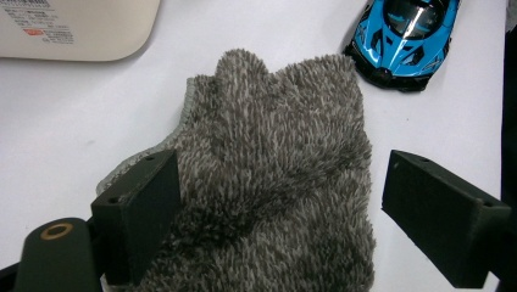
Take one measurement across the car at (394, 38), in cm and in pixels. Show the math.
True size ~ 6.7 cm
Opposite edges: (355, 30), (447, 49)
Size in pixels = sqrt((447 - 355)**2 + (49 - 30)**2) = 94 px
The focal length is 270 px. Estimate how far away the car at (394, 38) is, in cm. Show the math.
Distance from the camera = focal length * true size / size in pixels = 270 * 6.7 / 94 = 19.2 cm
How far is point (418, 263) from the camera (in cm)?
15.1
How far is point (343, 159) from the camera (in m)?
0.138
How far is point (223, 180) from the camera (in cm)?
11.0
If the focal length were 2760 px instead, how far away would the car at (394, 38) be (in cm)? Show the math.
Distance from the camera = focal length * true size / size in pixels = 2760 * 6.7 / 94 = 196.7 cm
